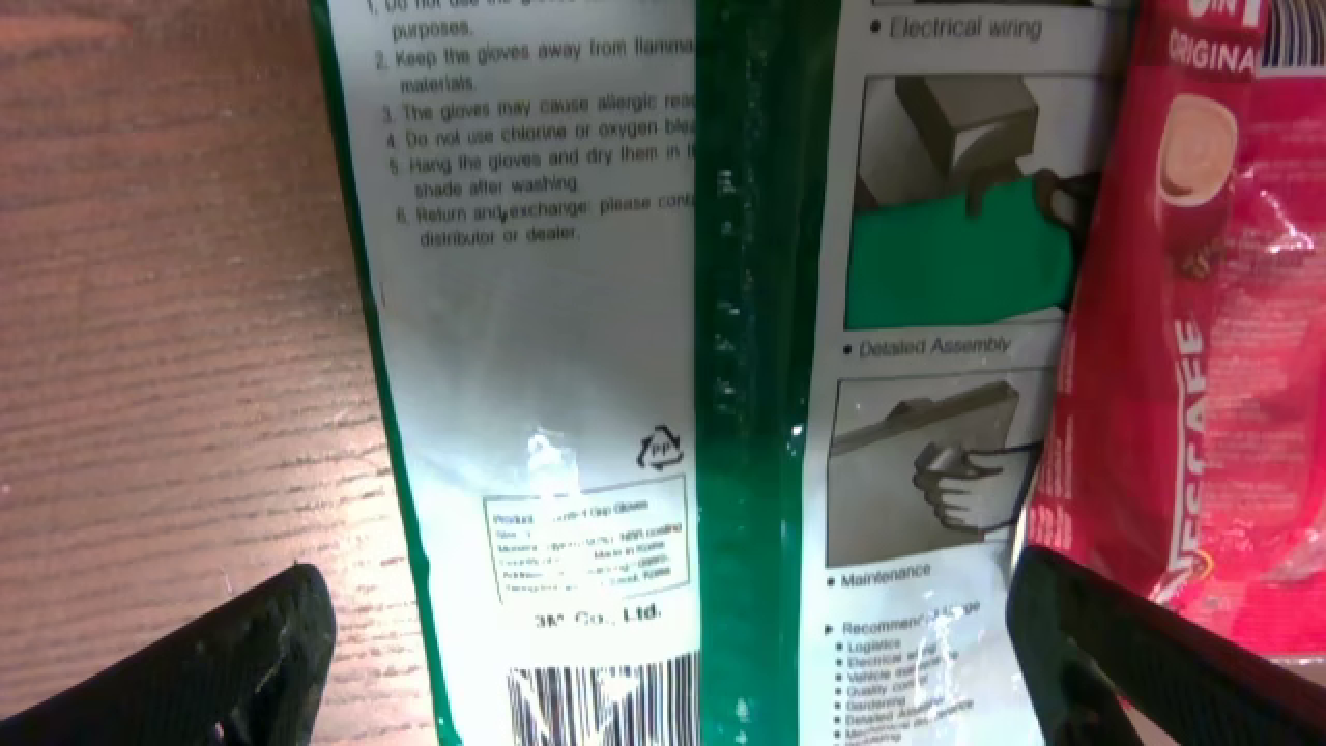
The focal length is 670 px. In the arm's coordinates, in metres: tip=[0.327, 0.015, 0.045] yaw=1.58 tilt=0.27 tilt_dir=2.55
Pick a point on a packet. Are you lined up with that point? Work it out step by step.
Packet: at (512, 104)
Going straight down, the gripper lands at: (635, 541)
Gap right in the image ~ -0.017 m
Gap up in the image ~ 0.070 m
Image right, in the arm's axes = (cos(yaw), sin(yaw)) = (cos(1.58), sin(1.58)) = (-0.009, 1.000)
Image up, in the arm's axes = (-sin(yaw), cos(yaw)) = (-1.000, -0.009)
Move = gap right * image right + gap up * image up = -0.017 * (-0.009, 1.000) + 0.070 * (-1.000, -0.009) = (-0.070, -0.018) m
Goal = tip + move = (0.327, 0.015) + (-0.070, -0.018) = (0.257, -0.003) m
Distance to move = sqrt((-0.070)**2 + (-0.018)**2) = 0.072 m
Lined up (within 0.02 m)? 0.072 >= 0.02, so no
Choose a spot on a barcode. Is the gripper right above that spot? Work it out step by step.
Barcode: at (618, 705)
Going straight down, the gripper lands at: (635, 541)
Gap right in the image ~ -0.002 m
Gap up in the image ~ -0.037 m
Image right, in the arm's axes = (cos(yaw), sin(yaw)) = (cos(1.58), sin(1.58)) = (-0.009, 1.000)
Image up, in the arm's axes = (-sin(yaw), cos(yaw)) = (-1.000, -0.009)
Move = gap right * image right + gap up * image up = -0.002 * (-0.009, 1.000) + (-0.037) * (-1.000, -0.009) = (0.037, -0.002) m
Goal = tip + move = (0.327, 0.015) + (0.037, -0.002) = (0.364, 0.013) m
Distance to move = sqrt(0.037**2 + (-0.002)**2) = 0.037 m
Lined up (within 0.02 m)? 0.037 >= 0.02, so no
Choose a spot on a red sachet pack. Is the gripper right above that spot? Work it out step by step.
Red sachet pack: at (1182, 488)
Going straight down, the gripper lands at: (635, 541)
Gap right in the image ~ 0.084 m
Gap up in the image ~ 0.013 m
Image right, in the arm's axes = (cos(yaw), sin(yaw)) = (cos(1.58), sin(1.58)) = (-0.009, 1.000)
Image up, in the arm's axes = (-sin(yaw), cos(yaw)) = (-1.000, -0.009)
Move = gap right * image right + gap up * image up = 0.084 * (-0.009, 1.000) + 0.013 * (-1.000, -0.009) = (-0.014, 0.084) m
Goal = tip + move = (0.327, 0.015) + (-0.014, 0.084) = (0.313, 0.099) m
Distance to move = sqrt((-0.014)**2 + 0.084**2) = 0.085 m
Lined up (within 0.02 m)? 0.085 >= 0.02, so no
